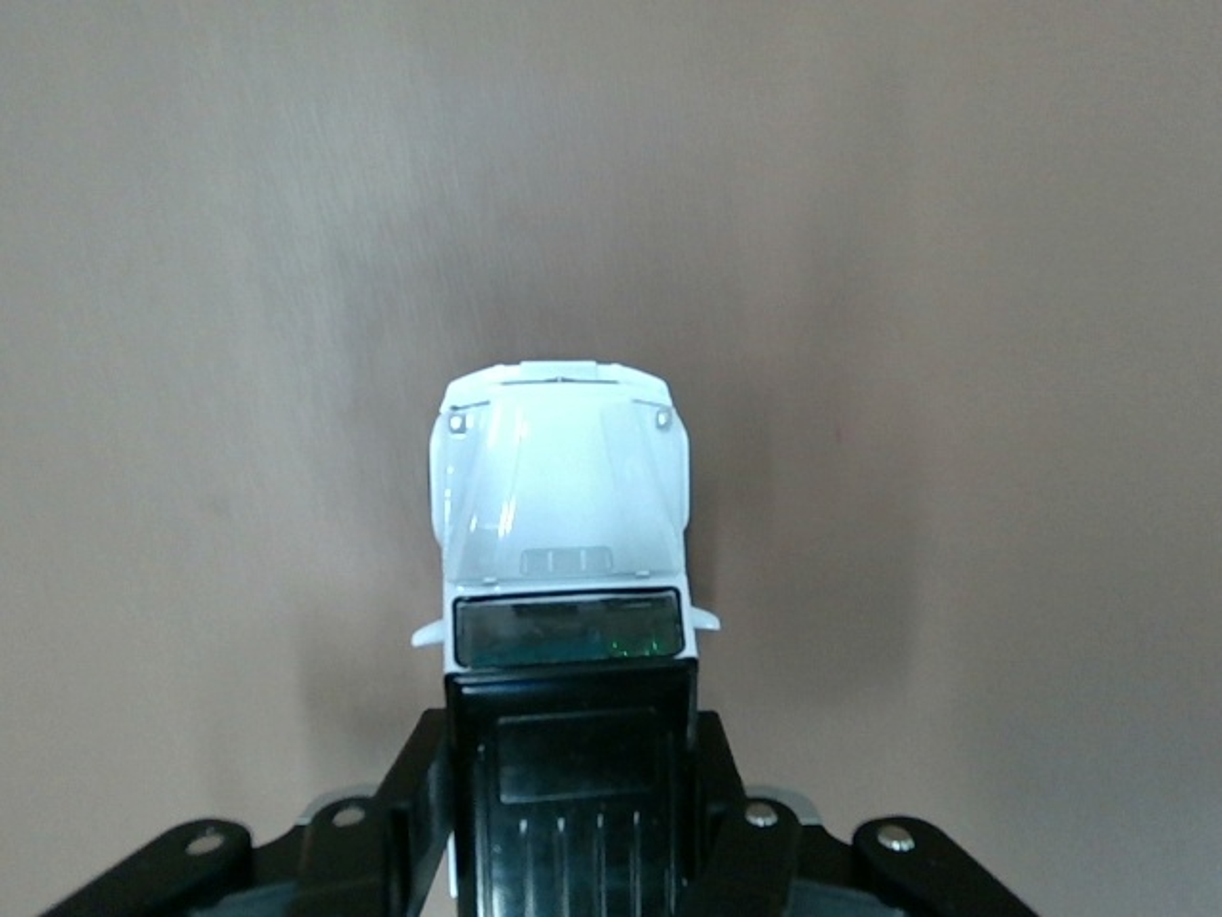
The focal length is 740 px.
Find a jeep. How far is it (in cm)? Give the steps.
Pixel: (562, 497)
Opposite edges: (548, 362), (566, 662)
Size in the image = √((566 − 548)² + (662 − 362)²) = 301 px
Physical size ≈ 5.6 cm
Depth = focal length × physical size ÷ size in the image = 740 × 5.6 ÷ 301 = 13.8 cm
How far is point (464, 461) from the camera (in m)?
0.140
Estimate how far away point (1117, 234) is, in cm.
17.0
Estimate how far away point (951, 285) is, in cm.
16.7
